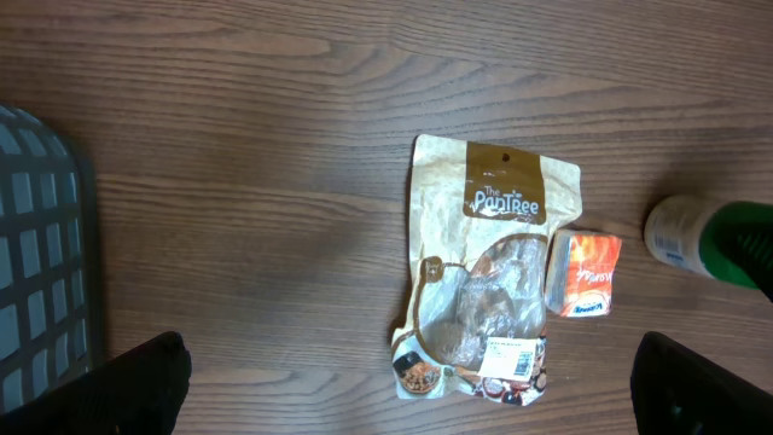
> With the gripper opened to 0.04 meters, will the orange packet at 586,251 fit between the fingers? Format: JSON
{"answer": false}
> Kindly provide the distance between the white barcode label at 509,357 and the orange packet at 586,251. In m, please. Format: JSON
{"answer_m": 0.111}
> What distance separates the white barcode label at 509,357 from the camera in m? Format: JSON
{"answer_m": 0.335}
